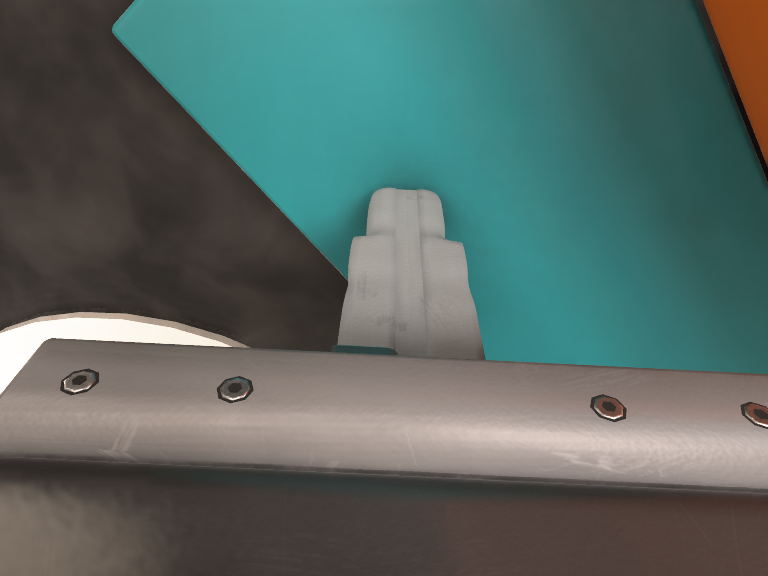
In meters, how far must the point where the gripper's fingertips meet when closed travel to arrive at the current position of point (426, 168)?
0.017

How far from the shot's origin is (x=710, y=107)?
0.135 meters

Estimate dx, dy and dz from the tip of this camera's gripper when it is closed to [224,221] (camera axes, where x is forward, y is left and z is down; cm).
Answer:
(4.5, 6.8, -0.5)

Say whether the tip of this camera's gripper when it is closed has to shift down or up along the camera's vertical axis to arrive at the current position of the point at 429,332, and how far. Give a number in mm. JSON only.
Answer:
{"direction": "down", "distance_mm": 30}

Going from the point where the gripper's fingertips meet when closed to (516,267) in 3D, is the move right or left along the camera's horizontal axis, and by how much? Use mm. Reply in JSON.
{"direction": "right", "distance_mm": 36}

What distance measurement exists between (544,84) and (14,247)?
0.221 meters

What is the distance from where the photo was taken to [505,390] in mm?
74

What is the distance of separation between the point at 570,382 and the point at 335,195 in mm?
103

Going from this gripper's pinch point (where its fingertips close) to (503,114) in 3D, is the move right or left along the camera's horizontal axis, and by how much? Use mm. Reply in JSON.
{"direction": "right", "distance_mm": 26}

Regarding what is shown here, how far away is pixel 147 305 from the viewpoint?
24.0 cm

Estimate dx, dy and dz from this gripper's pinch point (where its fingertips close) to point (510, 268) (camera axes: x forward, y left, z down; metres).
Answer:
(0.008, -0.034, 0.015)

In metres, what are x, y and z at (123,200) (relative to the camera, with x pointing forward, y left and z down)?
(0.207, 0.101, -0.034)

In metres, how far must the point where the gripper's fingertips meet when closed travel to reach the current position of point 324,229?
0.026

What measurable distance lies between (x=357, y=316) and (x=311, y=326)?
135 mm

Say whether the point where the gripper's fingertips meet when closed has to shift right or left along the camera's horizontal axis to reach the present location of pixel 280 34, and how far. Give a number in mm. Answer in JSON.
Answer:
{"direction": "left", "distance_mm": 32}

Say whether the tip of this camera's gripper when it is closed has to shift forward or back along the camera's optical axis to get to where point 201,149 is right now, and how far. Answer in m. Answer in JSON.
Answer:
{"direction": "forward", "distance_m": 0.028}

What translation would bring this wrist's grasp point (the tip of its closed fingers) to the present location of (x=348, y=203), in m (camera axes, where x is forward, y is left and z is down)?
(0.000, 0.017, -0.005)

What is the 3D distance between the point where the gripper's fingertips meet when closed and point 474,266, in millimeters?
29

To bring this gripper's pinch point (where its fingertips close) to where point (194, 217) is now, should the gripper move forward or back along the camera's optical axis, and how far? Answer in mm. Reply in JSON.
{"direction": "forward", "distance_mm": 46}

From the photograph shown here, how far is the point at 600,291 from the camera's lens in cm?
17.3
